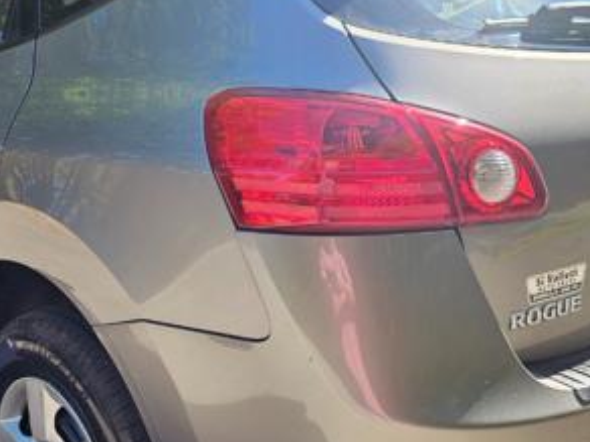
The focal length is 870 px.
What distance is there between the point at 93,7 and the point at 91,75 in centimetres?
19

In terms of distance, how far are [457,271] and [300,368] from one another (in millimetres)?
332

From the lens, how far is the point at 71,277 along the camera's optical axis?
189 cm

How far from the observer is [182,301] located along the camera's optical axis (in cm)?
168

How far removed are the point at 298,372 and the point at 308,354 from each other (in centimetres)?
4

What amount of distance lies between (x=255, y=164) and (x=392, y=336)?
15.6 inches

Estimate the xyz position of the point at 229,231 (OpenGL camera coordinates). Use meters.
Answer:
(-0.12, -0.02, -1.61)

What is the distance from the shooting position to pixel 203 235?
1.64m

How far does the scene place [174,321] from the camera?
1.69 metres

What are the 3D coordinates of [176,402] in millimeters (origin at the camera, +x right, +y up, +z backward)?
(-238, -366, -1731)

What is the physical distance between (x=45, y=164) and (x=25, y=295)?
0.42 meters

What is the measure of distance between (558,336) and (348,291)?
0.53 meters

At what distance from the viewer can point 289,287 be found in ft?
5.12

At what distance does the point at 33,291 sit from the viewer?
2.16m

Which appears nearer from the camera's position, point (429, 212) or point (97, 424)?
point (429, 212)

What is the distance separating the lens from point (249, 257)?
1.59 metres

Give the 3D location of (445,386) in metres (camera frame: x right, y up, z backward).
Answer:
(0.27, -0.30, -1.59)

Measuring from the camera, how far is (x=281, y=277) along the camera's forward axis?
156 centimetres

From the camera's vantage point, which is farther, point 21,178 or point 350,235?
point 21,178

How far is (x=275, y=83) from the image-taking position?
5.35 ft

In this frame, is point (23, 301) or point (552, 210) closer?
point (552, 210)
